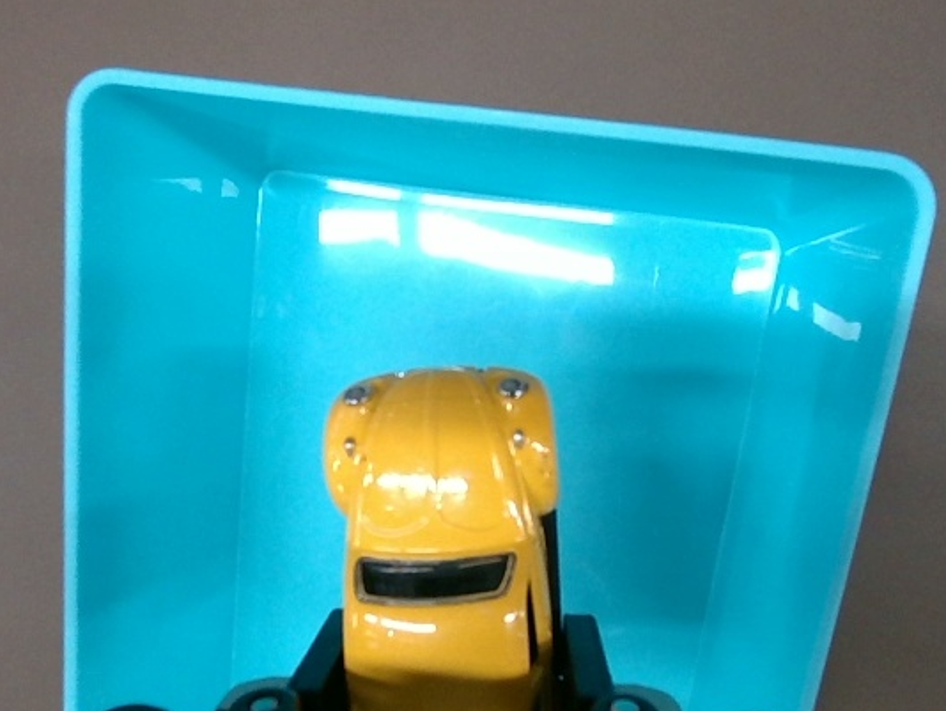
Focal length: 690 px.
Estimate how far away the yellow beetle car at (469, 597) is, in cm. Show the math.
Actual size ≈ 3.8 cm
Edge pixels: (344, 609), (549, 590)
Apparent size = sqrt((549 - 344)^2 + (609 - 590)^2) = 206 px
Depth = focal length * actual size / apparent size = 690 * 3.8 / 206 = 12.7 cm
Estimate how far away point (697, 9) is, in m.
0.266
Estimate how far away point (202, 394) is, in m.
0.285
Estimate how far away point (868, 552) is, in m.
0.295
